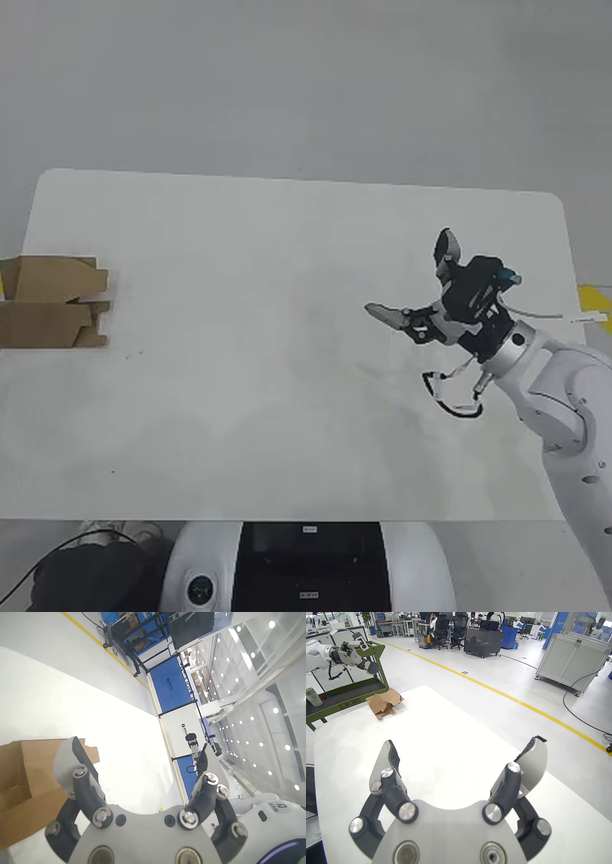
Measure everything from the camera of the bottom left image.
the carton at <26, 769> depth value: 0.15 metres
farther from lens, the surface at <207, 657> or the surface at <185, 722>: The surface at <207, 657>
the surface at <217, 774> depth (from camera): 0.09 metres
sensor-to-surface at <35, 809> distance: 0.14 metres
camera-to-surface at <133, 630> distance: 2.01 metres
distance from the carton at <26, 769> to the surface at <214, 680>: 8.15 metres
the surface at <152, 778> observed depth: 0.64 metres
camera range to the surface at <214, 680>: 6.32 metres
